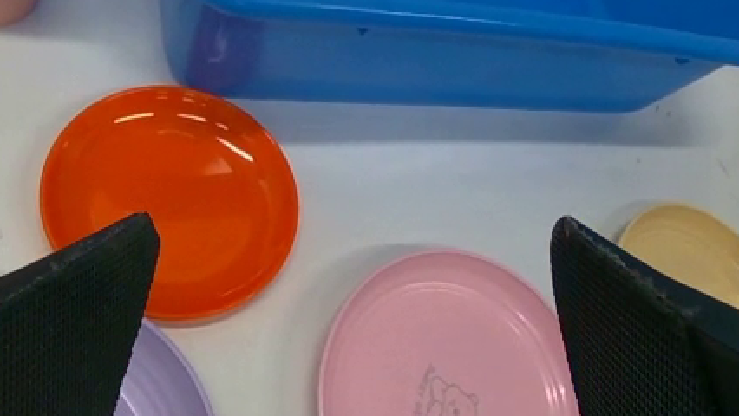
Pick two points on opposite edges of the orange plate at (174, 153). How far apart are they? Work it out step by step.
Physical size ≈ 15.0 cm
Edges: (70, 123), (277, 272)
Apparent size = √((277 - 70)² + (272 - 123)²) = 255 px
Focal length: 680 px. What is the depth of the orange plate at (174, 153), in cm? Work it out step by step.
Distance from the camera = focal length × physical size / apparent size = 680 × 15.0 / 255 = 40.0 cm
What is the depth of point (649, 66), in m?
0.531
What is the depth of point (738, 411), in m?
0.070
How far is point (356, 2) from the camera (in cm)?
35.9
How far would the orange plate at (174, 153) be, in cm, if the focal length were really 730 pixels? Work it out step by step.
Distance from the camera = focal length × physical size / apparent size = 730 × 15.0 / 255 = 42.9 cm
